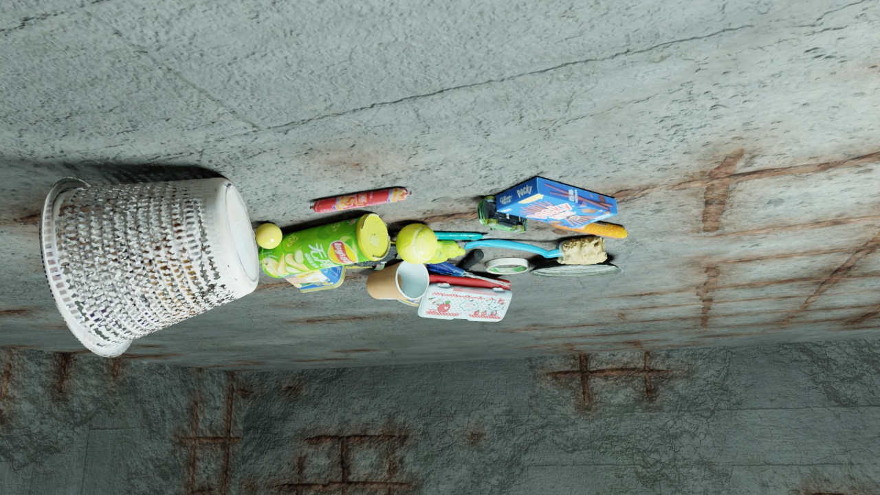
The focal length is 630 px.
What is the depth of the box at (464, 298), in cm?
130.3
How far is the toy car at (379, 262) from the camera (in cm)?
107.4
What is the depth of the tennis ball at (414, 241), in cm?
99.1
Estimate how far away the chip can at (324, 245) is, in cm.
99.1
